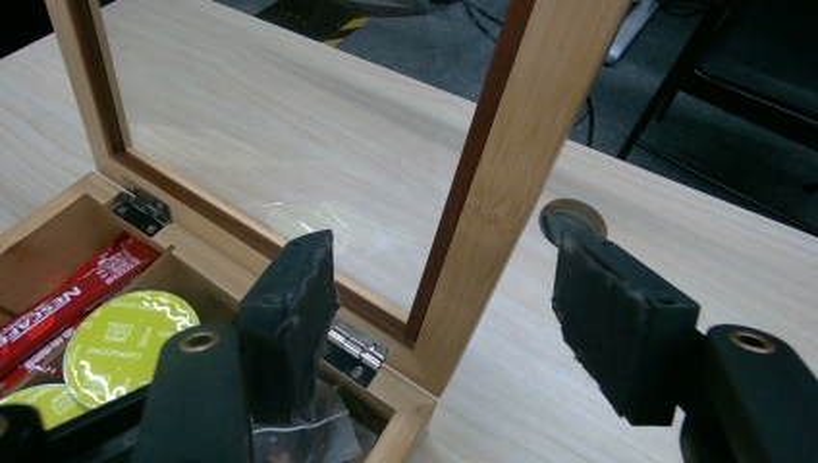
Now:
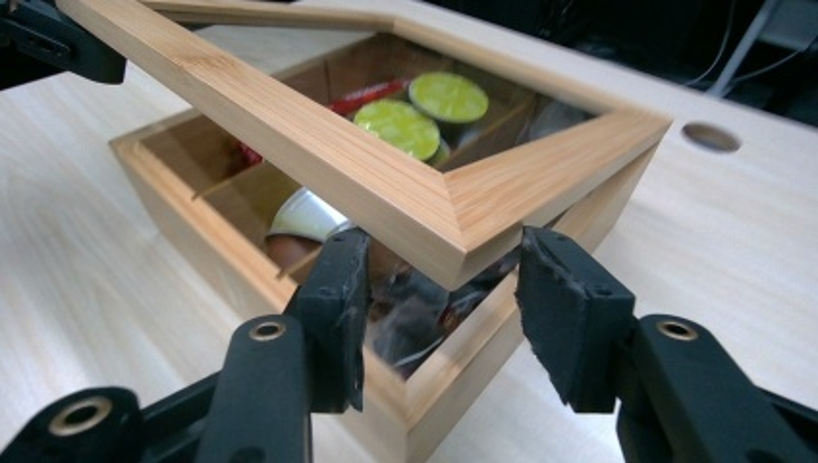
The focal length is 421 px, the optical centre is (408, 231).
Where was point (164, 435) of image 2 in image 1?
on the gripper
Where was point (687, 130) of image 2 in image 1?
[549, 210]
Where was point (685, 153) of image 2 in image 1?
[538, 263]
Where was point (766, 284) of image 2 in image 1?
out of view
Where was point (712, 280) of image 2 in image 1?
out of view
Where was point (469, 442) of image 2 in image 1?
out of view
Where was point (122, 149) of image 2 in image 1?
out of view
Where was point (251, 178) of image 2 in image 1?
out of view
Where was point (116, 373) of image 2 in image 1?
out of view
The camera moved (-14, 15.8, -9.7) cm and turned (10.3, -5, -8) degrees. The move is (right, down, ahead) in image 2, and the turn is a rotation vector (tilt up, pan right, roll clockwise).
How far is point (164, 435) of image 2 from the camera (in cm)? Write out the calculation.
Match in image 1: it moves with the camera, so can't triangulate
Estimated depth ≈ 6.1 cm
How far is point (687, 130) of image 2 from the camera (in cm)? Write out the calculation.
Match in image 1: (549, 210)
Lens distortion: small
Without the rotation = (549, 210) rotated by (-10.3, 5, 8) degrees = (589, 310)
Shift in y = 310 − 130 = 180 px
Pixels from centre = 310 − 231 = 79 px
Depth = (focal length × move down − pixels from centre × move ahead) ÷ shift = (421 × 15.8 − 79 × (-9.7)) ÷ 180 = (6651.8 − (-766.3)) ÷ 180 = 7418.1 ÷ 180 = 41.2 cm
